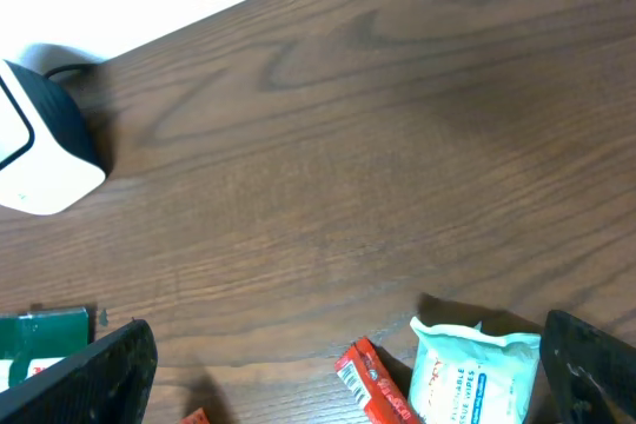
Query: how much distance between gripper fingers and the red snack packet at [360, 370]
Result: 0.195 meters
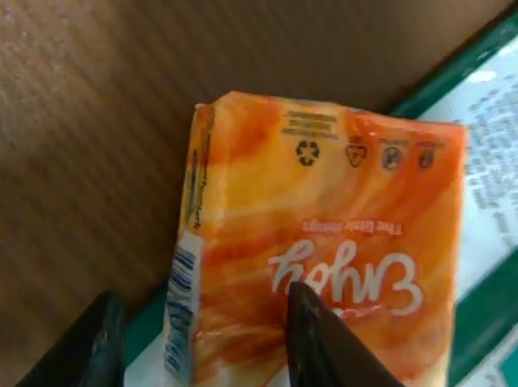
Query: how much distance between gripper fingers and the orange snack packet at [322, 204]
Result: 0.034 meters
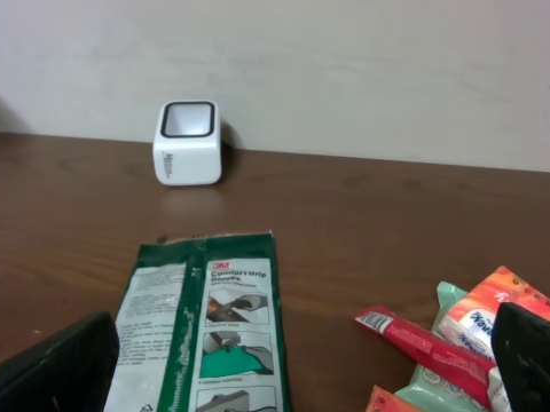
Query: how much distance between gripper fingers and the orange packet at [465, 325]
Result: 0.203 meters
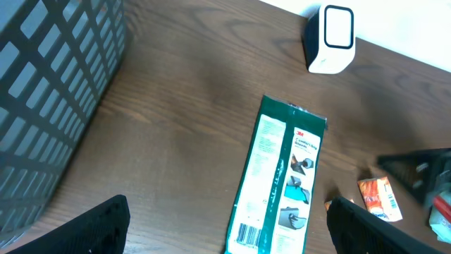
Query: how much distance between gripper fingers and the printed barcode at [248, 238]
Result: 0.304 meters
